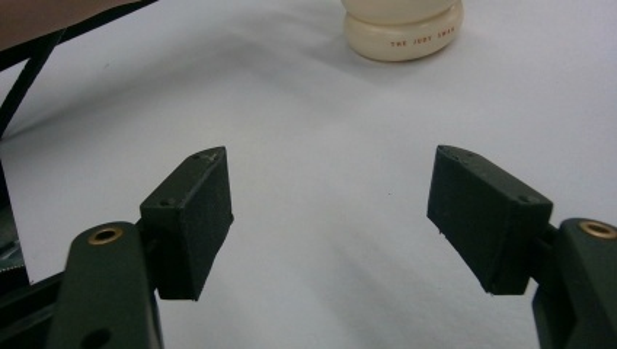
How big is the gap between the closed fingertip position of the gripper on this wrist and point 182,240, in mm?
56

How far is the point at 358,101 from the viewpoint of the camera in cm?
24.7

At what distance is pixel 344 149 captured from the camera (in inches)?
8.48

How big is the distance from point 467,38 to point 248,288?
0.892ft

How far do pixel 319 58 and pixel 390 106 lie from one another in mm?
102

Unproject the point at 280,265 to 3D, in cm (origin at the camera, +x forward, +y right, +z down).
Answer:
(16.8, -1.5, 4.8)

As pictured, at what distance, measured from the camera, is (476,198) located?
3.30 inches

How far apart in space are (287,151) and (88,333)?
18.3 centimetres

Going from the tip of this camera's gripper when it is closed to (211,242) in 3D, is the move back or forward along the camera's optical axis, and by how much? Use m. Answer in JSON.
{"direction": "back", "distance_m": 0.024}

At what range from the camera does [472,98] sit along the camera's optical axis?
0.225 meters

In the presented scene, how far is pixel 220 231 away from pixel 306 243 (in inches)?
3.36

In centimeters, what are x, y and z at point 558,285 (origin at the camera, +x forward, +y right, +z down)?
(6.5, 5.2, 2.3)

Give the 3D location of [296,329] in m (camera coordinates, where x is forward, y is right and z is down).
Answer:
(0.145, -0.005, 0.071)

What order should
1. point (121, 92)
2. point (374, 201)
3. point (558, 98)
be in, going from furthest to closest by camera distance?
point (121, 92) → point (558, 98) → point (374, 201)

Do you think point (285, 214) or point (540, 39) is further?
point (540, 39)

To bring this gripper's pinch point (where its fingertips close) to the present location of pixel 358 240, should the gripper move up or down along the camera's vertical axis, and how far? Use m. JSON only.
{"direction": "down", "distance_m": 0.029}

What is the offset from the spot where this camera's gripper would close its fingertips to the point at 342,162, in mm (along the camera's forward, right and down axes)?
(95, 14, -15)

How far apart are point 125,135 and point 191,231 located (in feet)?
0.811

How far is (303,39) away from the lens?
332mm

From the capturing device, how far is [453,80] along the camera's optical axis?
242mm

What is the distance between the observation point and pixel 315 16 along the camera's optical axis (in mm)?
364

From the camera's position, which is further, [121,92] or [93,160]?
[121,92]

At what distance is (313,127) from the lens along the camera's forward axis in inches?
9.31

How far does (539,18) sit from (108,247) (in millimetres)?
357

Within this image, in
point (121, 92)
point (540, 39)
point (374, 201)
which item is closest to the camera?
point (374, 201)

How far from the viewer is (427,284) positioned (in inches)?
5.77

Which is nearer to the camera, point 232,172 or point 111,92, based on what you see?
point 232,172
